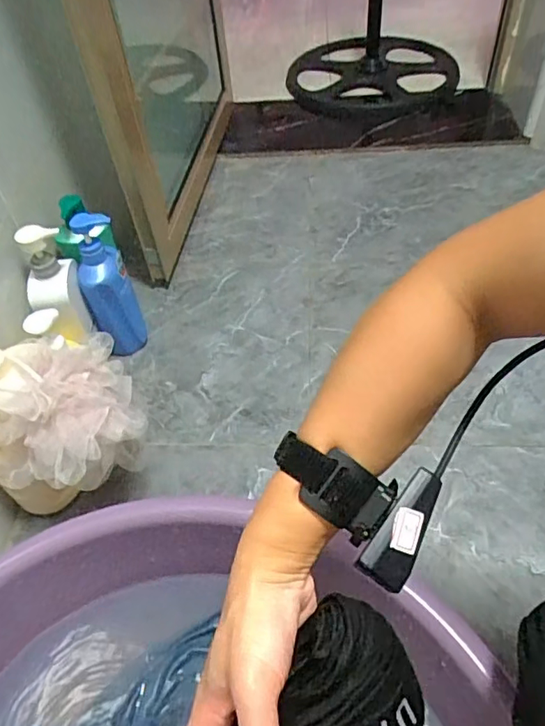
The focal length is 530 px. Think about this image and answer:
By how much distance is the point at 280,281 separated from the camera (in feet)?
3.297

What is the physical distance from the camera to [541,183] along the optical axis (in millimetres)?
1131

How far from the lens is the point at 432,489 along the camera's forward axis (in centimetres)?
31.7

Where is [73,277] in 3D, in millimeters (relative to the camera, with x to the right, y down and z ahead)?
(-290, -125, 780)

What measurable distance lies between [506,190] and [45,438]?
3.279 feet

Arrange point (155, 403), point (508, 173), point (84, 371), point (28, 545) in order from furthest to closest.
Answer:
point (508, 173) > point (155, 403) > point (84, 371) > point (28, 545)

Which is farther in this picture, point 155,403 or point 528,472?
point 155,403

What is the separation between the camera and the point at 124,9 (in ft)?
5.710

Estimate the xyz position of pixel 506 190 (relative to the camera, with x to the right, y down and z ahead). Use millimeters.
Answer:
(483, -356, 1103)

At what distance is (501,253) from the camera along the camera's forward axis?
28.2cm

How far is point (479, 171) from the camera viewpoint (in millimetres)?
1141

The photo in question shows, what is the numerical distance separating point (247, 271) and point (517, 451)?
584 millimetres

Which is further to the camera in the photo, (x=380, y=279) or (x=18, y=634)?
(x=380, y=279)

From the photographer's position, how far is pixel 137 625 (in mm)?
535

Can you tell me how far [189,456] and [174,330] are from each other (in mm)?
269

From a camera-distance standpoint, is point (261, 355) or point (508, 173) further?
point (508, 173)

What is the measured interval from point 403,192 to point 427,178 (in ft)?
0.227

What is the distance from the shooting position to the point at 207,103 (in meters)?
1.586

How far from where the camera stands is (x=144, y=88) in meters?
1.698

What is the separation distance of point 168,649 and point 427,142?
121.0 cm

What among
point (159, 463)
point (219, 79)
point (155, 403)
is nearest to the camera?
point (159, 463)

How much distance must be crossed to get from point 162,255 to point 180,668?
72.0cm

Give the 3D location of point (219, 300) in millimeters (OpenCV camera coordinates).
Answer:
(-100, -117, 1000)
